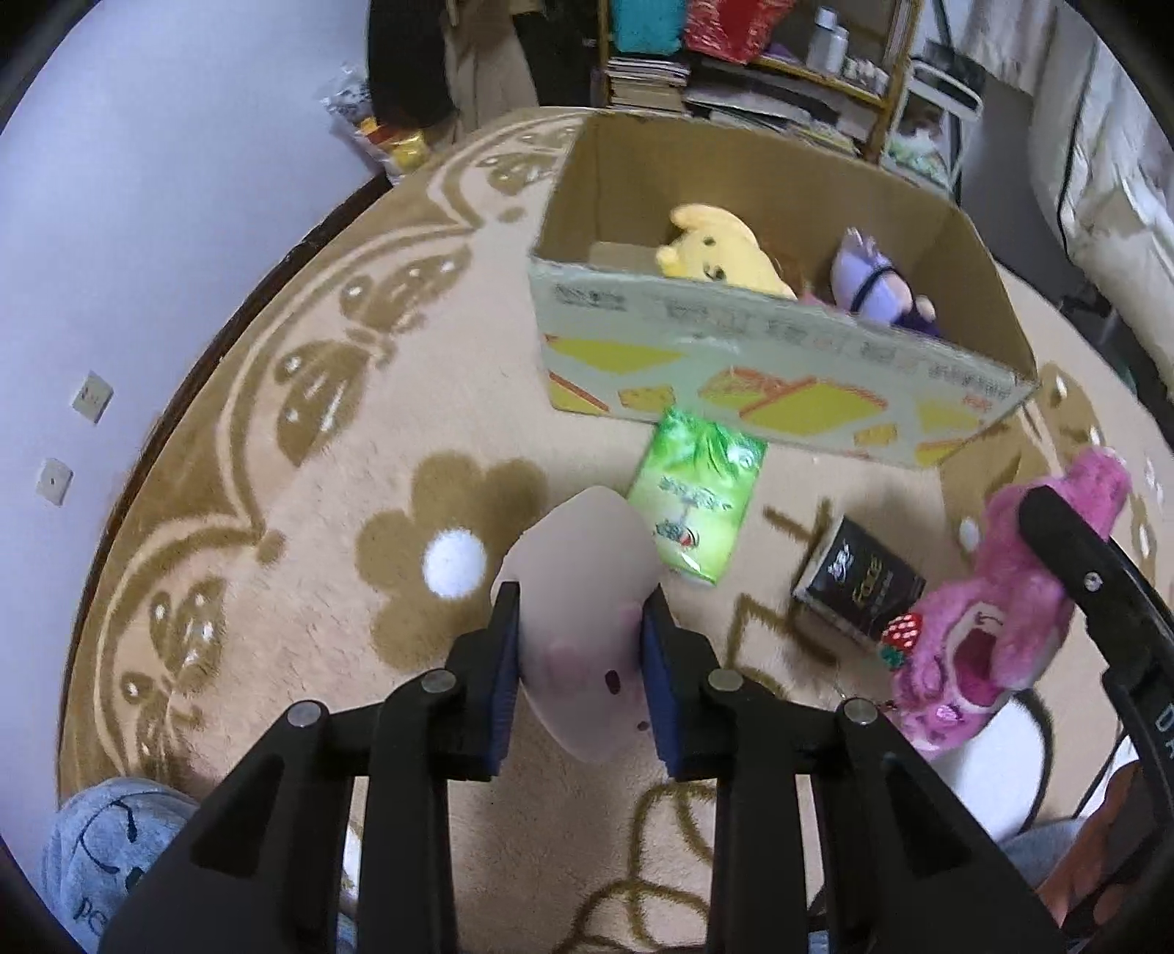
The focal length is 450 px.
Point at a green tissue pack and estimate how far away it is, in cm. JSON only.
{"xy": [698, 472], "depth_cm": 20.2}
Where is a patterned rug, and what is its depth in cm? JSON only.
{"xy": [376, 435], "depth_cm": 24.7}
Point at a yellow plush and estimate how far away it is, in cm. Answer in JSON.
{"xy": [715, 246], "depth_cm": 22.3}
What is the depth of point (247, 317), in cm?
85.9
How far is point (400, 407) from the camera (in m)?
0.254
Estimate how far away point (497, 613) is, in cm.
10.1
